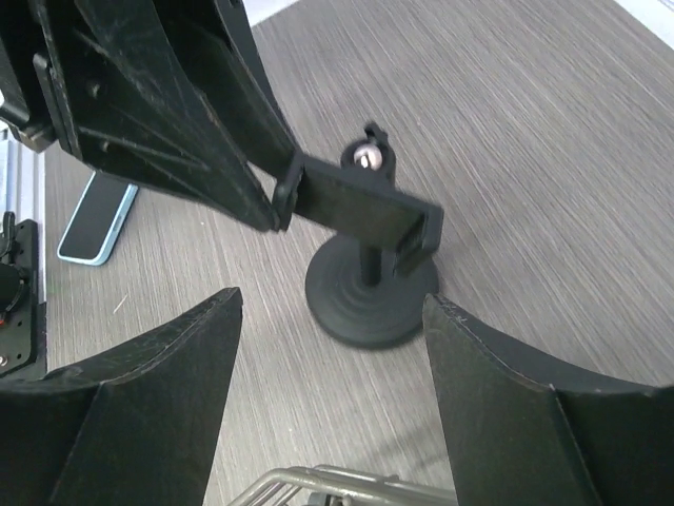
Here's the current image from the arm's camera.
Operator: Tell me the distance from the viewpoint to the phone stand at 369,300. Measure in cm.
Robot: 35
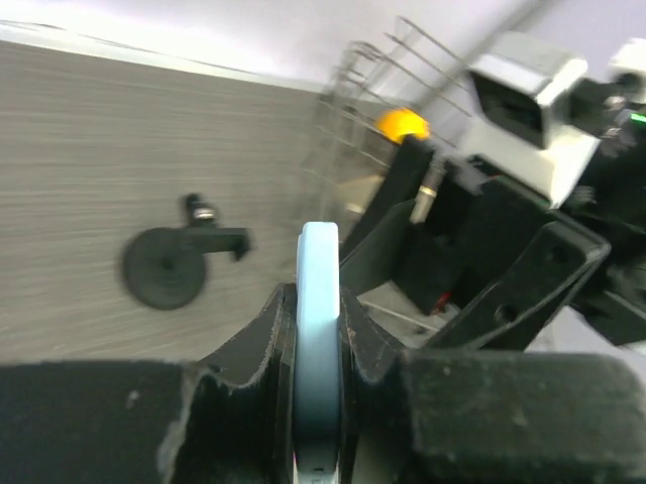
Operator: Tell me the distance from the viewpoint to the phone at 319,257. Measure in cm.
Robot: 12
